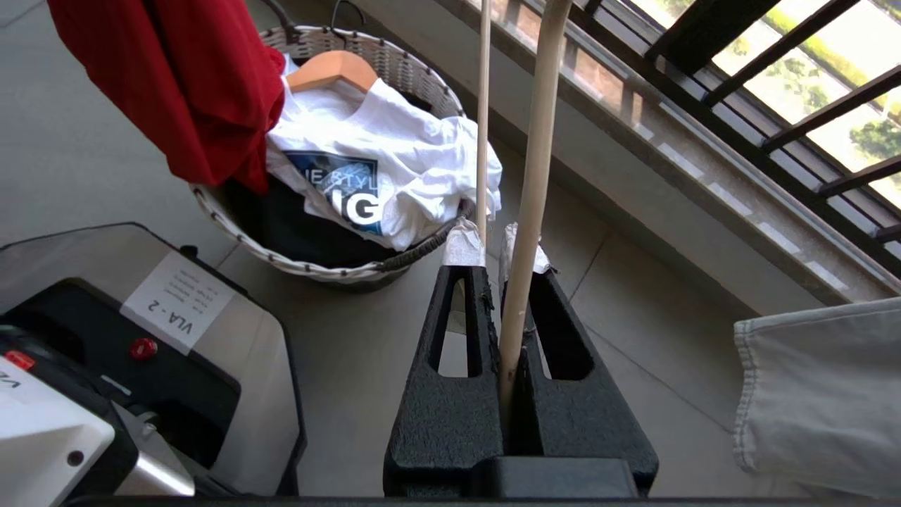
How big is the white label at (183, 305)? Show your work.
Real size ≈ 9.9 cm
Opposite edges: (146, 278), (209, 325)
Size in pixels = √((209 - 146)² + (325 - 278)²) = 79 px
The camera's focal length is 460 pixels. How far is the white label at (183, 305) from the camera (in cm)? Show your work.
Distance = focal length × real size / size in pixels = 460 × 9.9 / 79 = 57.6 cm
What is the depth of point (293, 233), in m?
0.57
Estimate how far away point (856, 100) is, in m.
0.64
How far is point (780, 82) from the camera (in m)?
0.73
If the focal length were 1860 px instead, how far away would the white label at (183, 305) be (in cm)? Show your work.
Distance = focal length × real size / size in pixels = 1860 × 9.9 / 79 = 233.1 cm
